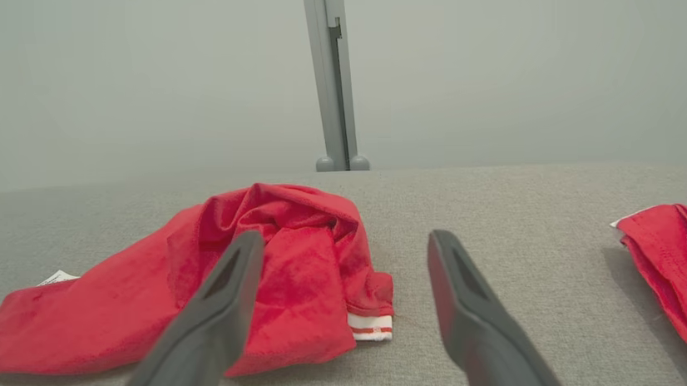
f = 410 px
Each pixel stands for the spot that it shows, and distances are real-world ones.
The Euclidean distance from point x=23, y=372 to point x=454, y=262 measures 0.296m.
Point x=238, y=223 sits 0.272m from the camera.
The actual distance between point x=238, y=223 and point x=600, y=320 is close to 0.245m.
